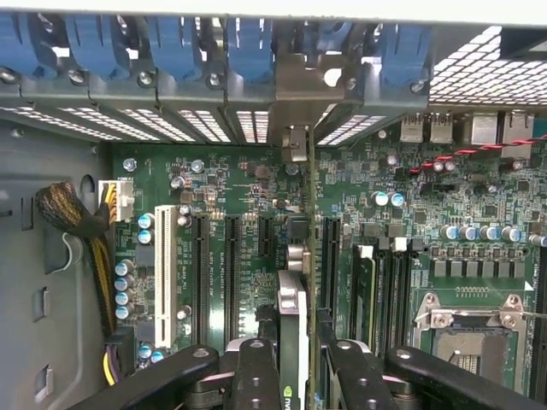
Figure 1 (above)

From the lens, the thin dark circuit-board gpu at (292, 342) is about 12.8cm away.
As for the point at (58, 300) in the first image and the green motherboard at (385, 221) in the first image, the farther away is the green motherboard at (385, 221) in the first image.
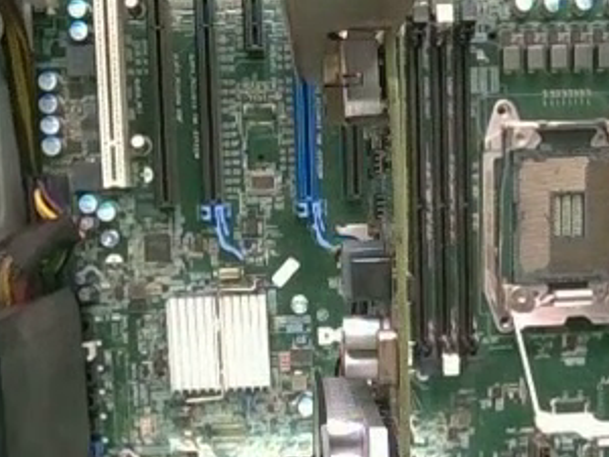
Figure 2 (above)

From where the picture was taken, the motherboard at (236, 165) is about 35.2cm away.
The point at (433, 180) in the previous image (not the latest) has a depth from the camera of 21.2cm.
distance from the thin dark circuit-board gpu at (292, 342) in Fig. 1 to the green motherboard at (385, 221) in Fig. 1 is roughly 11.6cm
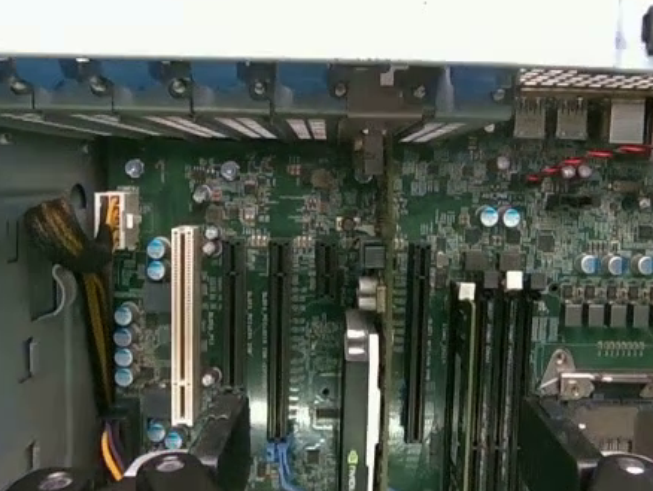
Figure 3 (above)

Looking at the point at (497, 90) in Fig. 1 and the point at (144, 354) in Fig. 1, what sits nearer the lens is the point at (497, 90) in Fig. 1.
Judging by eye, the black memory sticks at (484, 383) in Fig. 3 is 26.7cm from the camera.
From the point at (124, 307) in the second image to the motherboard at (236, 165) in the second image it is 8.0cm.
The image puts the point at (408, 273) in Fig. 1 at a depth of 21.4cm.
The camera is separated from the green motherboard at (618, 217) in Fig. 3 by 26.0cm.
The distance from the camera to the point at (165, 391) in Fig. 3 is 26.7cm.
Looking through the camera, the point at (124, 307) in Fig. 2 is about 35.5cm away.
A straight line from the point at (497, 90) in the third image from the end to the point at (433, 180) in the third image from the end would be 6.9cm long.
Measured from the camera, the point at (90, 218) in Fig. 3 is 25.3cm away.
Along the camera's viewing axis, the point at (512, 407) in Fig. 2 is 36.3cm out.
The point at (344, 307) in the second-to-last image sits 35.7cm from the camera.
